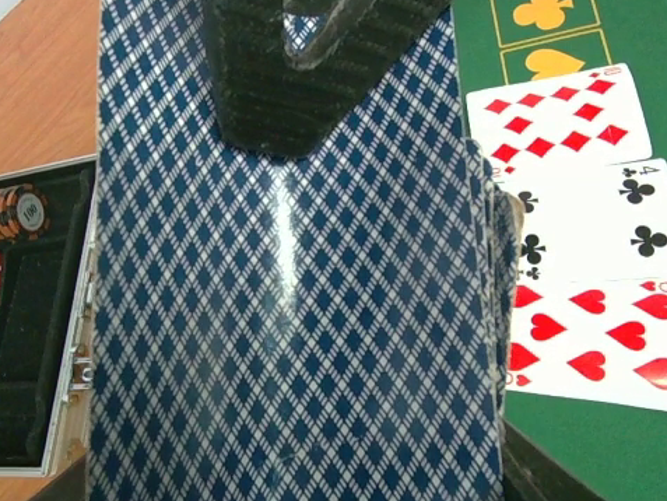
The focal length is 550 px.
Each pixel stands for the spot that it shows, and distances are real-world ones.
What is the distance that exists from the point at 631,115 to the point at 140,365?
0.295 metres

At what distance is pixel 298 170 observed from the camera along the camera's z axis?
0.247 feet

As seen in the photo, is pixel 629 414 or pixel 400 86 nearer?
pixel 400 86

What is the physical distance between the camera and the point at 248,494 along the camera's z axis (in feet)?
0.229

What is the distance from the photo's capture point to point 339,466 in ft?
0.226

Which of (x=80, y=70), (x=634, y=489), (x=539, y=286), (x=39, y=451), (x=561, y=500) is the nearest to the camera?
(x=561, y=500)

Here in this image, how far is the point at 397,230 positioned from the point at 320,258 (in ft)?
0.037

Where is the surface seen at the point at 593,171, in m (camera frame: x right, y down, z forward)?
(0.132, -0.040, 0.282)

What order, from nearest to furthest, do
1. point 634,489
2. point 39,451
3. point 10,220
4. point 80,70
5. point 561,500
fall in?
point 561,500, point 634,489, point 39,451, point 10,220, point 80,70

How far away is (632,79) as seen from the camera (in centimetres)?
29.7

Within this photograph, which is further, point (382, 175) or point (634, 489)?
point (634, 489)

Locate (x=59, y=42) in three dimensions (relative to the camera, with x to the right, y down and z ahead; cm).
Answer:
(-25.4, -19.2, 48.6)

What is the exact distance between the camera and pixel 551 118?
0.984 ft

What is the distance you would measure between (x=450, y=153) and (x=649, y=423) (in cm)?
22.0

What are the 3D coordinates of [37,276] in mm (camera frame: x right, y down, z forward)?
(-212, 19, 379)

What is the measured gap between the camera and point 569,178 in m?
0.285

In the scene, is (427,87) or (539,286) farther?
(539,286)

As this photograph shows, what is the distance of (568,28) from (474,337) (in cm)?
30.9

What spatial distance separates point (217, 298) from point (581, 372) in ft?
0.737

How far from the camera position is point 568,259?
10.61 inches

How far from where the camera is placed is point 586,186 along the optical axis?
280 millimetres

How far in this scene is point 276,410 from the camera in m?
0.071

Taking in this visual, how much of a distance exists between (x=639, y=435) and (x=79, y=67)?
480 mm
